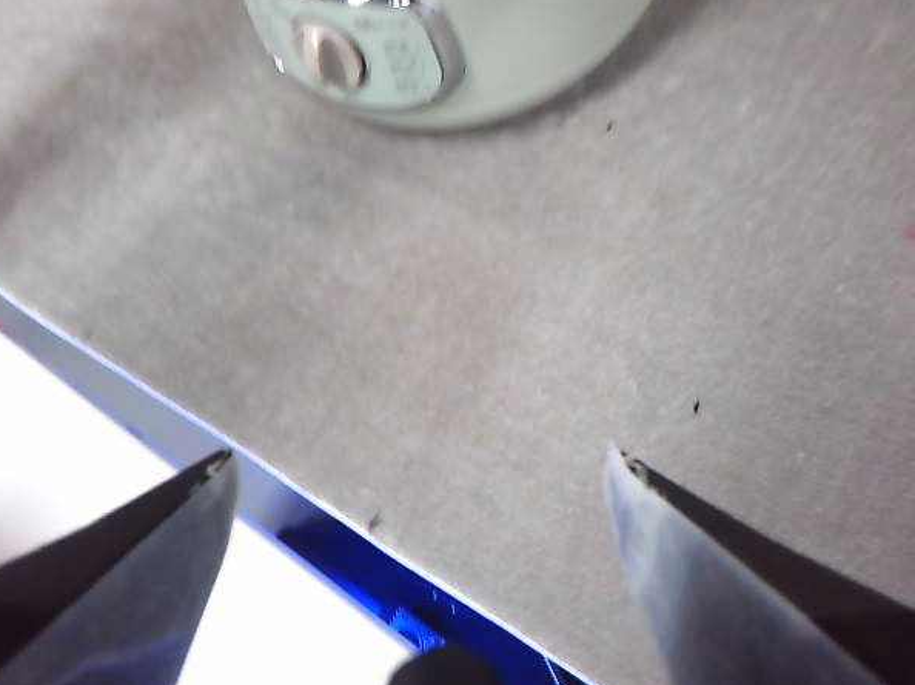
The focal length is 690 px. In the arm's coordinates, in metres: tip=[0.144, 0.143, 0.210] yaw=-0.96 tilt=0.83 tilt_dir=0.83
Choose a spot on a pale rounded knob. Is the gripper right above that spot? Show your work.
Pale rounded knob: at (327, 51)
Going straight down, the gripper lands at: (530, 576)
Offset right in the image ≈ -0.075 m
Offset up in the image ≈ 0.224 m
Image right, in the arm's axes = (cos(yaw), sin(yaw)) = (cos(-0.96), sin(-0.96)) = (0.574, -0.819)
Image up, in the arm's axes = (-sin(yaw), cos(yaw)) = (0.819, 0.574)
Move = offset right × image right + offset up × image up = -0.075 × (0.574, -0.819) + 0.224 × (0.819, 0.574) = (0.140, 0.190) m
Goal = tip + move = (0.144, 0.143) + (0.140, 0.190) = (0.284, 0.333) m
Length of the move = √(0.140² + 0.190²) = 0.236 m
Lined up (within 0.02 m)? 0.236 ≥ 0.02, so no
